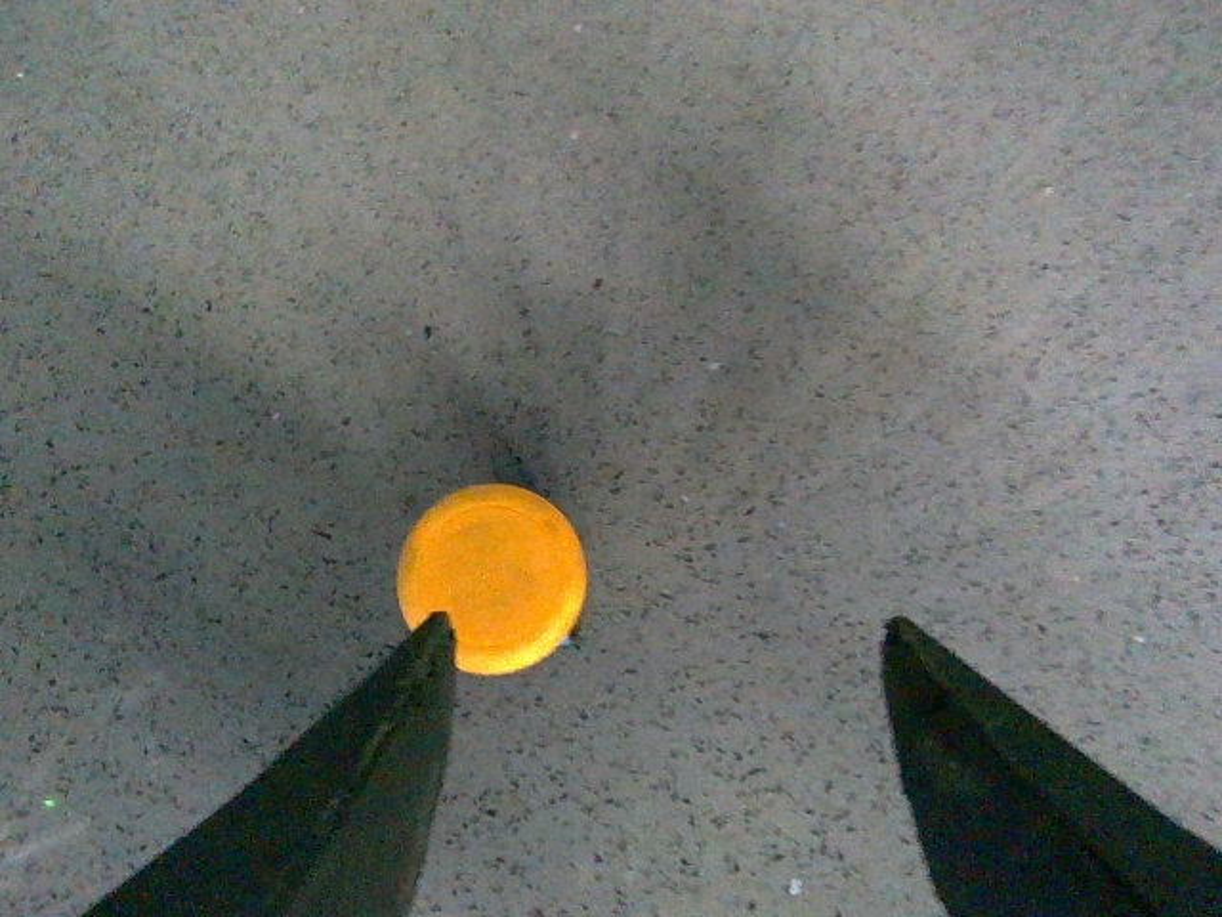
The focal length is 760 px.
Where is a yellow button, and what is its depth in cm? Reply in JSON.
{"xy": [493, 558], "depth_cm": 15.4}
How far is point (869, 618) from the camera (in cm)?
22.7
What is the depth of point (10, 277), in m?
0.246
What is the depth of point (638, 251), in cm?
25.3
